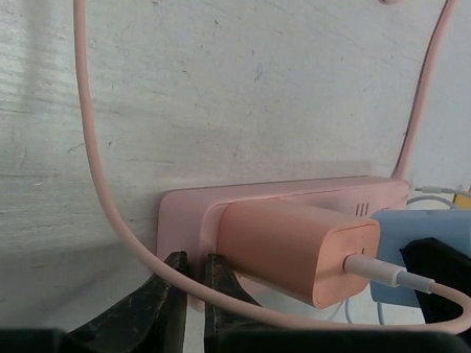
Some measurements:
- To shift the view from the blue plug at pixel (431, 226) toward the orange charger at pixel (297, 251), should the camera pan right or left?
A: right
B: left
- B
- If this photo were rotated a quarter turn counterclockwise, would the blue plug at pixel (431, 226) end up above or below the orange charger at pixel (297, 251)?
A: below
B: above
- B
